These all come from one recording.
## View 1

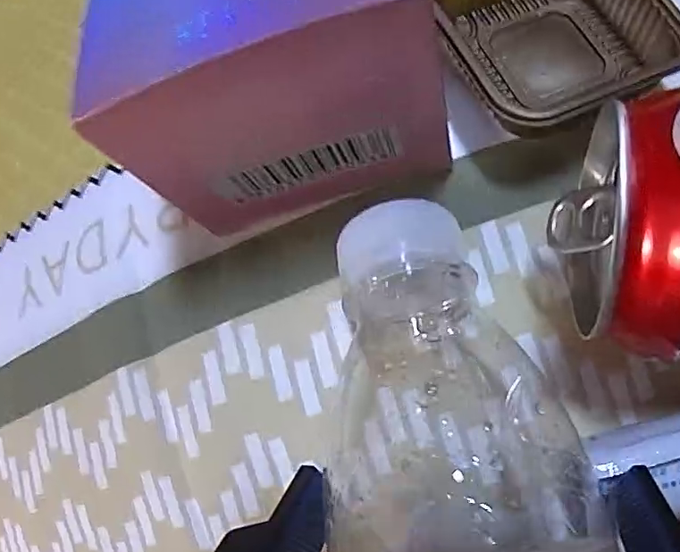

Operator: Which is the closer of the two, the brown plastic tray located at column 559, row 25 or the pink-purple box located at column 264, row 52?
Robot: pink-purple box
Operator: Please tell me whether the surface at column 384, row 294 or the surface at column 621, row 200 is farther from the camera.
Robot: surface at column 384, row 294
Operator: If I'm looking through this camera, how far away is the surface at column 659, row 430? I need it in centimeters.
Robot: 11.9
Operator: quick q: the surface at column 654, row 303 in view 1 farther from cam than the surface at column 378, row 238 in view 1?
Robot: nope
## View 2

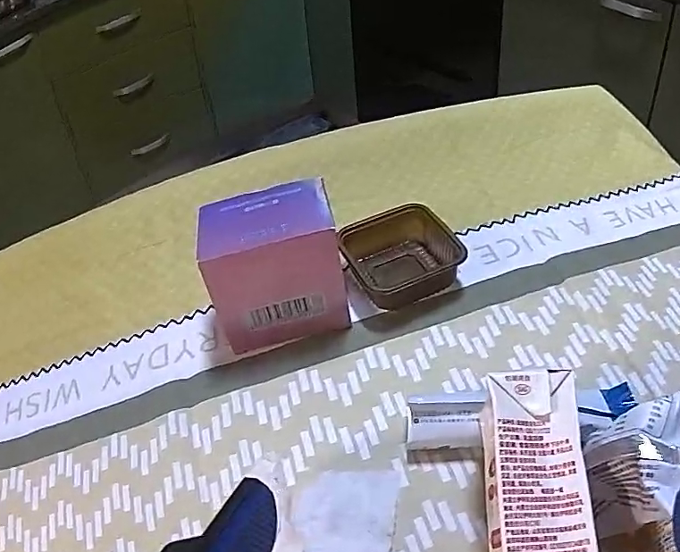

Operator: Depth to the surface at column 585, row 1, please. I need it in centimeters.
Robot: 91.3
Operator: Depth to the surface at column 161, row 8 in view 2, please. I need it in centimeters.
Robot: 150.6
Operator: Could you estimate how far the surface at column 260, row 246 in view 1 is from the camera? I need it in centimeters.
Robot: 16.9
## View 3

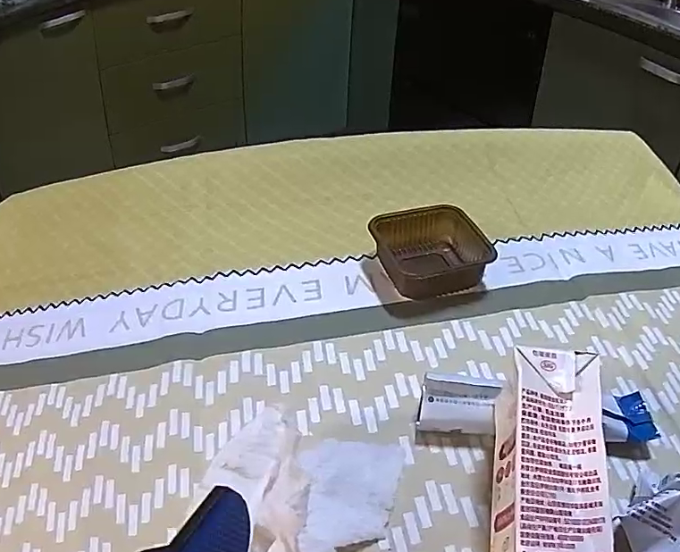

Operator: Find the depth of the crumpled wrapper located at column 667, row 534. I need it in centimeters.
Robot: 19.3
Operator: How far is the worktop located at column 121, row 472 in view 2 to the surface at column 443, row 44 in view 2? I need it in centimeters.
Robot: 132.3
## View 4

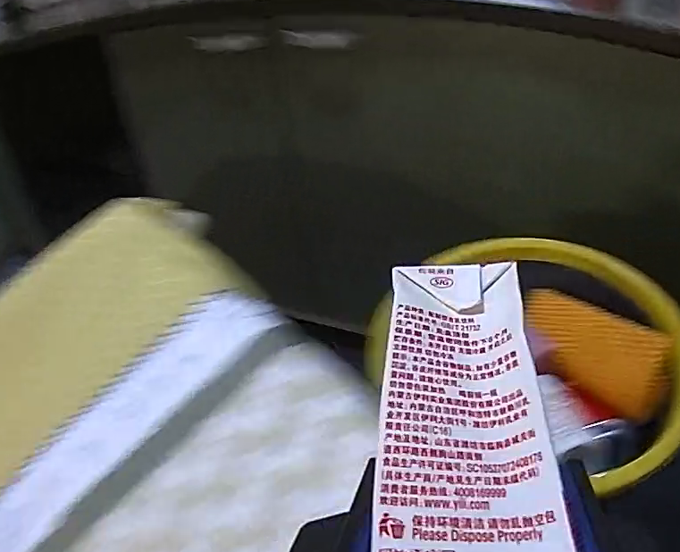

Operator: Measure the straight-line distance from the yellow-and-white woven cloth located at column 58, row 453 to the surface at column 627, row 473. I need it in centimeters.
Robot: 34.8
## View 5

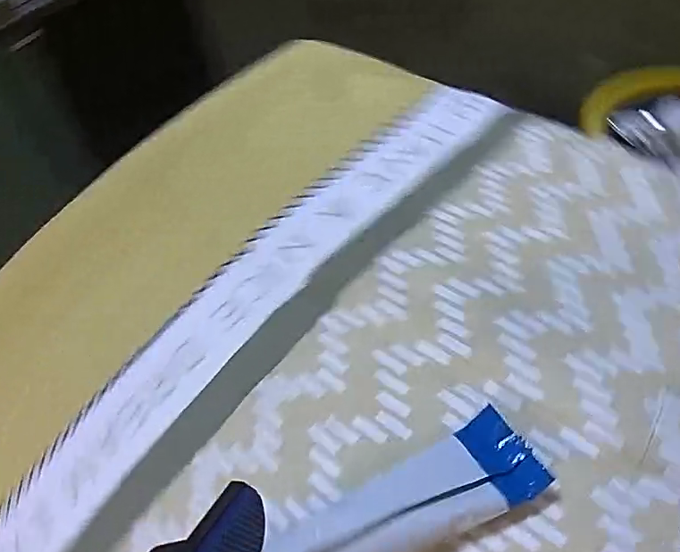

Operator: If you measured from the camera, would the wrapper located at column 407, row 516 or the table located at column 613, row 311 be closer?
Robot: wrapper
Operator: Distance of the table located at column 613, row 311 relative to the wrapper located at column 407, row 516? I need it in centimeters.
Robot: 12.8
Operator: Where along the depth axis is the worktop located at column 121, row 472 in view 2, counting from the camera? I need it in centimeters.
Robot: 29.5
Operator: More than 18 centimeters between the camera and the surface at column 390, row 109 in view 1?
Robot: nope
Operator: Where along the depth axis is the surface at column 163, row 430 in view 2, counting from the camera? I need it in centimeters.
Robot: 31.1
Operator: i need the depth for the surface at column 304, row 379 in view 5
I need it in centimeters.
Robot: 23.3
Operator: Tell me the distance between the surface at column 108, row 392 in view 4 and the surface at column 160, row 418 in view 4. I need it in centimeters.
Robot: 4.9
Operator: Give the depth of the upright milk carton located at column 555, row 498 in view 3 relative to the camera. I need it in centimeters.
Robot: 17.6
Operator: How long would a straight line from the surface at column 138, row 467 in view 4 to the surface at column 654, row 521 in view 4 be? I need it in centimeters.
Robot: 98.4
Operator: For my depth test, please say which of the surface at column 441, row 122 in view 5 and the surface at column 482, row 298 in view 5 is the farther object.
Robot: surface at column 441, row 122 in view 5
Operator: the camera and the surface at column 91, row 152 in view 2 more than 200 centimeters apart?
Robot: nope
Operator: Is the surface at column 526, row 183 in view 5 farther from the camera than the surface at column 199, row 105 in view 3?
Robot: nope
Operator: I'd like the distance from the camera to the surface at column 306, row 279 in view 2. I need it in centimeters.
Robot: 31.6
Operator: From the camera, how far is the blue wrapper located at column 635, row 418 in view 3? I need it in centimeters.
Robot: 25.7
